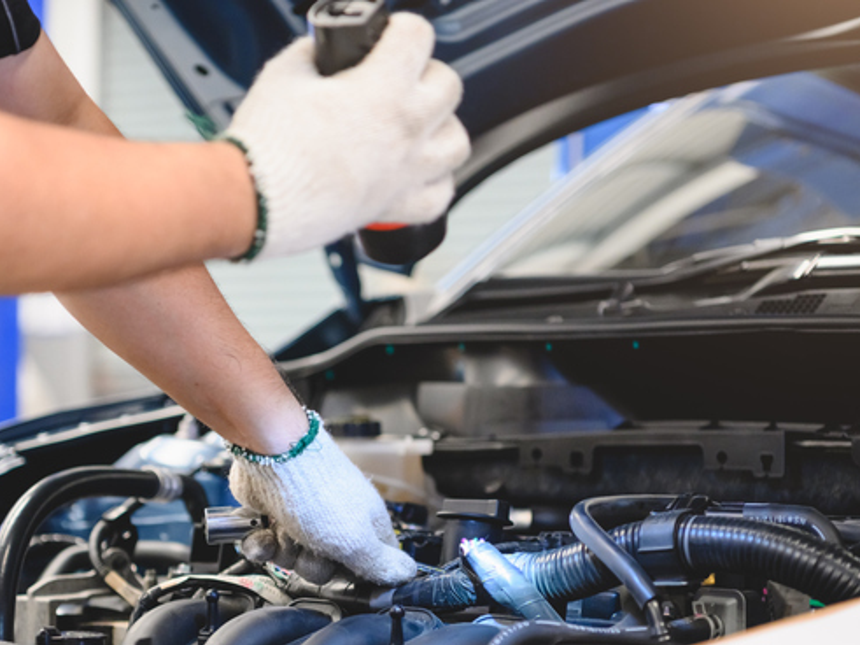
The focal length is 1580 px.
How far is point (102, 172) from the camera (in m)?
0.924
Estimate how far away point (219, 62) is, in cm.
158.3
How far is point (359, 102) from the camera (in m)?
1.002
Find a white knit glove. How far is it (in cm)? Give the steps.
Position in the image: (352, 139)
Edge pixels: (260, 195), (458, 76)
Span in the image = sqrt((458 - 260)^2 + (195 - 76)^2) = 231 px
Real span ≈ 14.7 cm
Distance = focal length * real span / span in the image = 1580 * 14.7 / 231 = 100.5 cm
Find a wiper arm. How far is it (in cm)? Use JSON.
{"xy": [789, 246], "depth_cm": 168.5}
